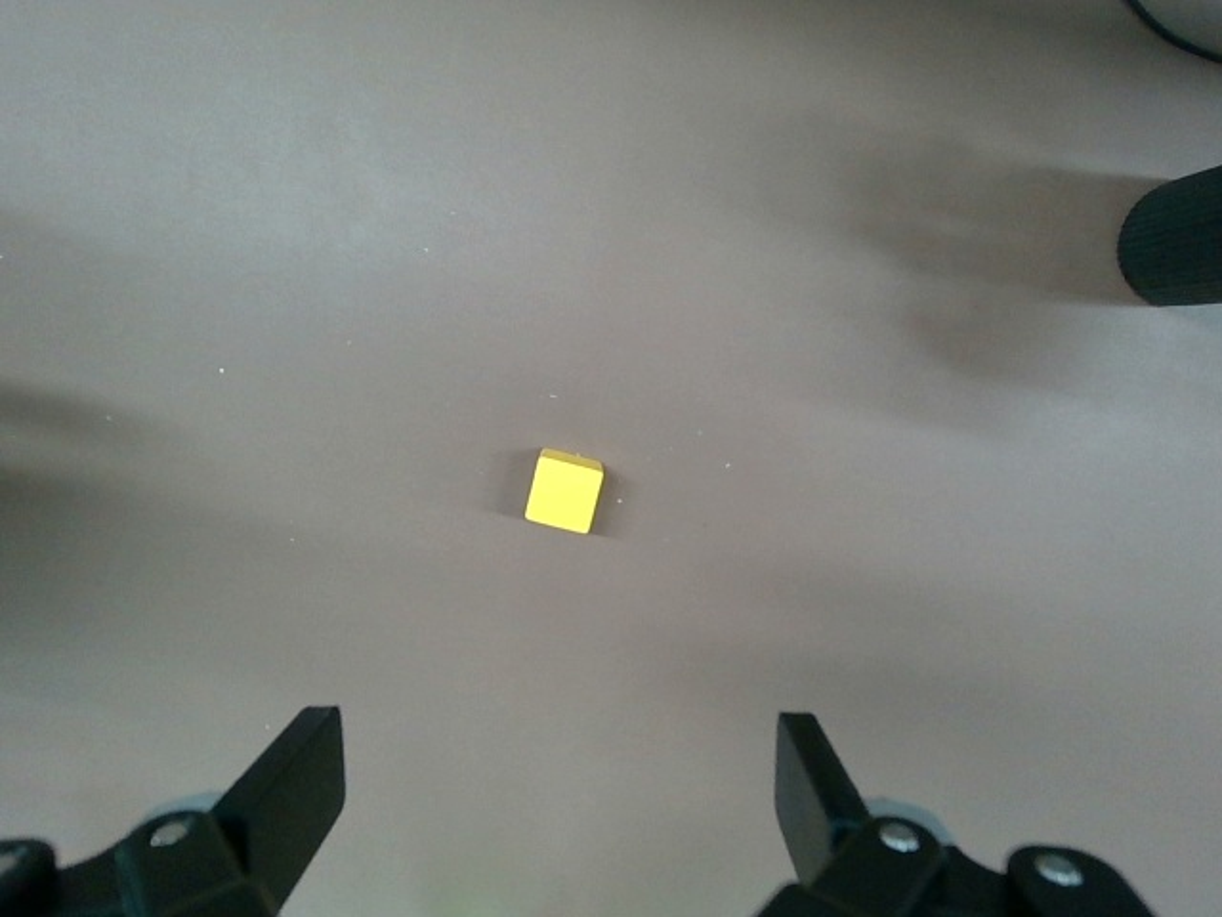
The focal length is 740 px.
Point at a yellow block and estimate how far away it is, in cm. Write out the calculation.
Pixel: (566, 486)
Edges: (556, 525), (574, 455)
Apparent size = sqrt((574 - 556)^2 + (525 - 455)^2) = 72 px
True size ≈ 5.5 cm
Depth = focal length * true size / apparent size = 740 * 5.5 / 72 = 56.5 cm
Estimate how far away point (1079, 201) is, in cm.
57.2
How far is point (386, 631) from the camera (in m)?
0.626
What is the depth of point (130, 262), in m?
0.578
